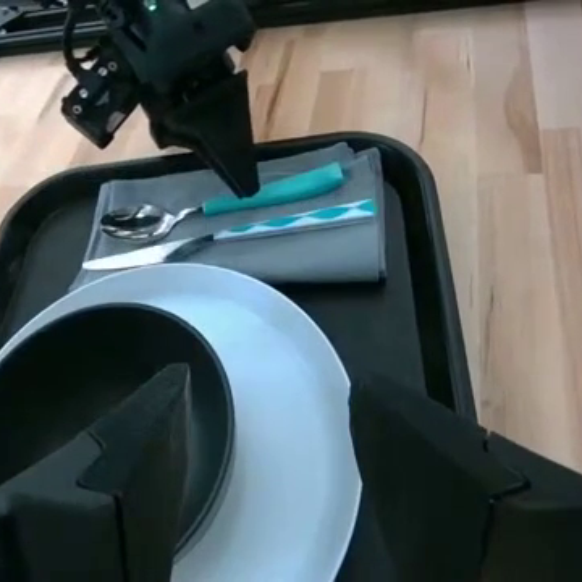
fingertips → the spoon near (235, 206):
31.3 cm
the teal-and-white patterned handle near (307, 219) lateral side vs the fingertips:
right
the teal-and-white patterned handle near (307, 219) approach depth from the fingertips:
28.2 cm
